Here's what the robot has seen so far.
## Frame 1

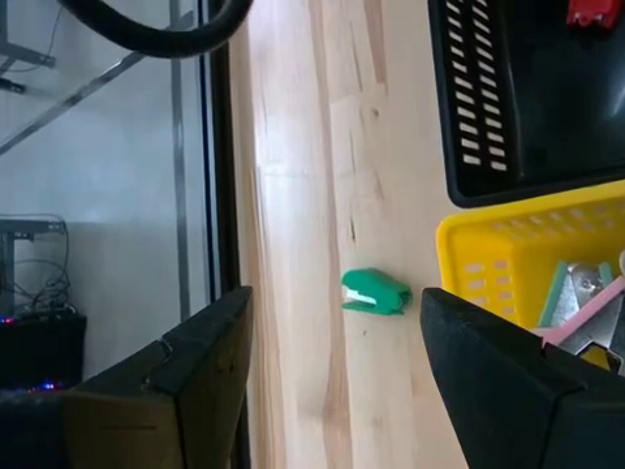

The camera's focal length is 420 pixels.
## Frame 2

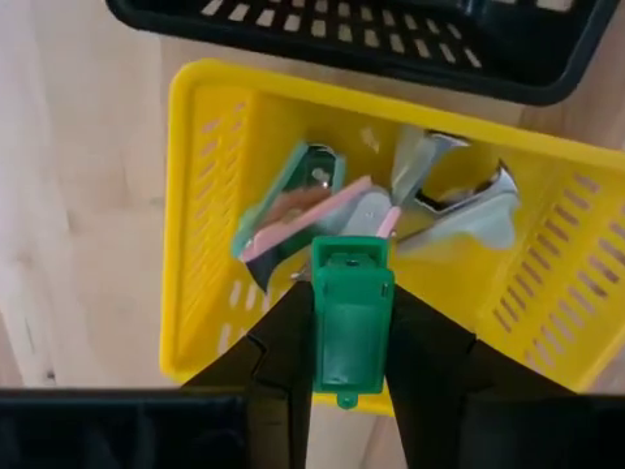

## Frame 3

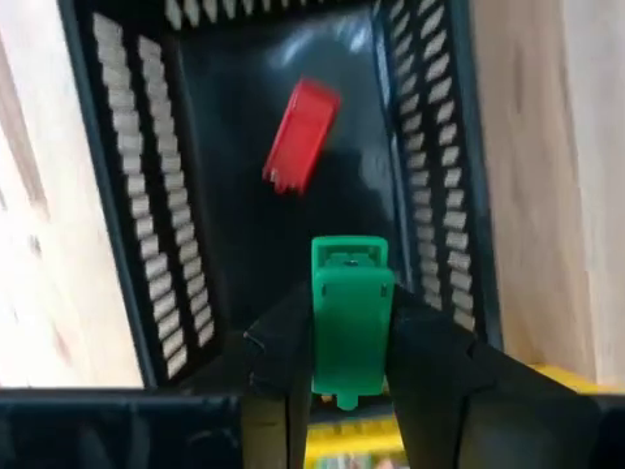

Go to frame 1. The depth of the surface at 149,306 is 1.9 metres.
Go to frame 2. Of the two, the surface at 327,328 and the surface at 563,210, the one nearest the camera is the surface at 327,328.
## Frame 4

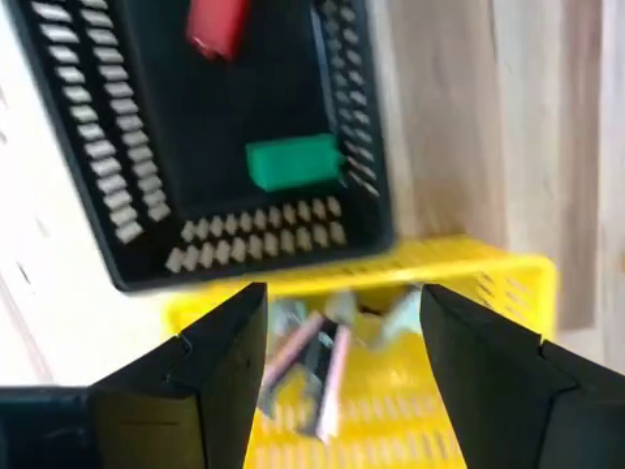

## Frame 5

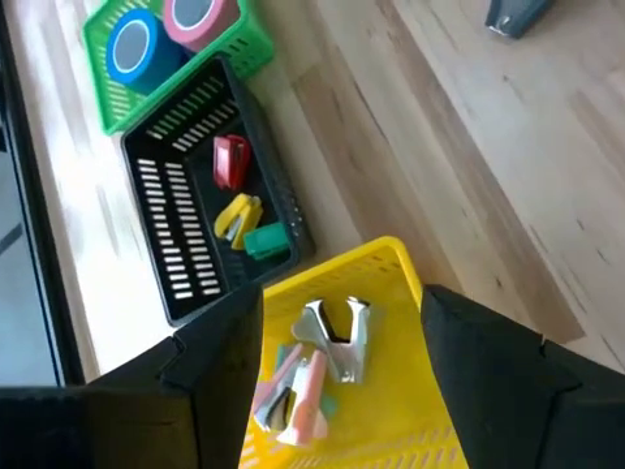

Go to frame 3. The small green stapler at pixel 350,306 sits 0.1 metres from the camera.
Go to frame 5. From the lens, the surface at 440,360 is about 0.1 metres away.
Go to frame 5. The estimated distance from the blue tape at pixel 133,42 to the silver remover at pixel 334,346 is 0.3 metres.
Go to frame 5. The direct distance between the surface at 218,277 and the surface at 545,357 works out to 0.3 metres.
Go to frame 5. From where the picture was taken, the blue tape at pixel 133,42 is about 0.3 metres away.
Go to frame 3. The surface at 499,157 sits 0.2 metres from the camera.
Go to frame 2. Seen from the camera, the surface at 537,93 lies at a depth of 0.1 metres.
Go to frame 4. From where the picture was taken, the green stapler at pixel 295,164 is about 0.2 metres away.
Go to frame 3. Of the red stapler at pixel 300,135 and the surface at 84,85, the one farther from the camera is the red stapler at pixel 300,135.
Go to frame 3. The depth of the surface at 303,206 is 0.2 metres.
